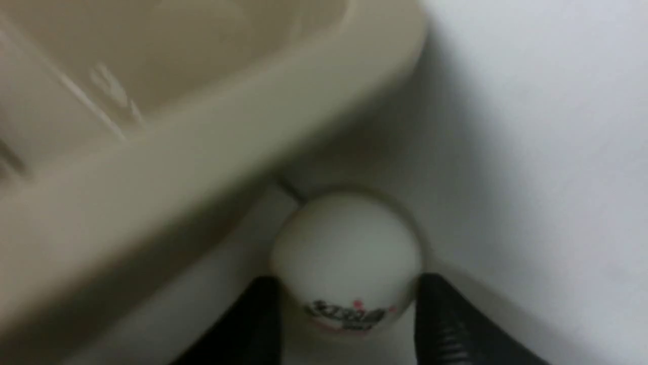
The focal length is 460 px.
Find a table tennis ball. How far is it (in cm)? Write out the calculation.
Position in the image: (345, 260)
Opposite edges: (311, 200), (390, 323)
Span in the image = sqrt((390 - 311)^2 + (323 - 200)^2) = 146 px
True span ≈ 3.5 cm
Distance = focal length * true span / span in the image = 460 * 3.5 / 146 = 11.0 cm
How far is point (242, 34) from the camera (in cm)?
12.3
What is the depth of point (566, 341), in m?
0.119
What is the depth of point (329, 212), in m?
0.112
